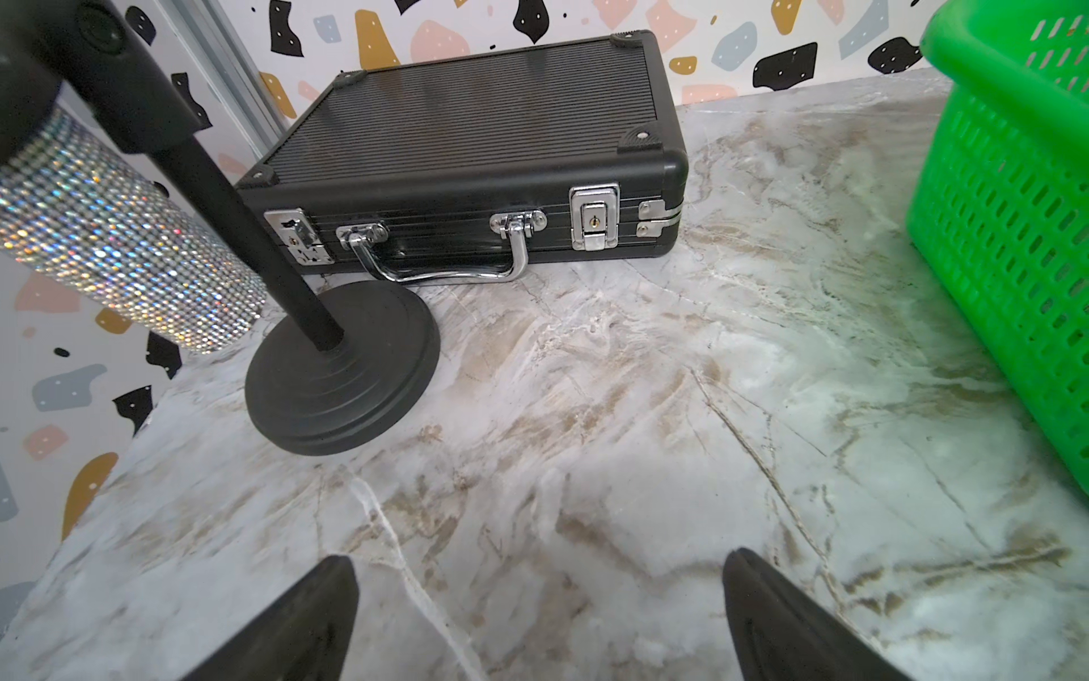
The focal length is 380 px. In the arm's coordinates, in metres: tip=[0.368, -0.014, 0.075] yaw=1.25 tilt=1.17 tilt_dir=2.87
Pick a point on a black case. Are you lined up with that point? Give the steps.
Black case: at (421, 152)
Going straight down, the gripper lands at: (560, 610)
Error right in the picture: about -0.074 m
Error up in the picture: about 0.227 m
Picture right, in the arm's axes = (cos(yaw), sin(yaw)) = (cos(1.25), sin(1.25)) = (0.315, 0.949)
Picture up, in the arm's axes = (-sin(yaw), cos(yaw)) = (-0.949, 0.315)
Move = error right * picture right + error up * picture up = -0.074 * (0.315, 0.949) + 0.227 * (-0.949, 0.315) = (-0.239, 0.001) m
Goal = tip + move = (0.368, -0.014) + (-0.239, 0.001) = (0.129, -0.013) m
Distance to move = sqrt((-0.239)^2 + 0.001^2) = 0.239 m
Lined up (within 0.02 m)? 0.239 >= 0.02, so no
